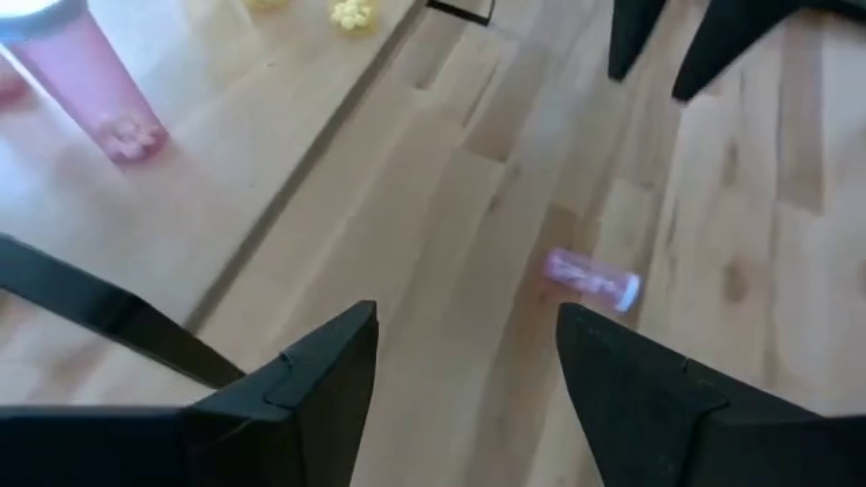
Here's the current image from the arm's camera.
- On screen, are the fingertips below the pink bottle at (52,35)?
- Yes.
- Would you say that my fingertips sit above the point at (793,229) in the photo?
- No.
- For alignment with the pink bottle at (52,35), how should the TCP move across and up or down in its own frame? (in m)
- Left: 0.113 m and up: 0.069 m.
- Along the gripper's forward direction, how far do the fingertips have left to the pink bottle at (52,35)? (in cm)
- 3.1 cm.
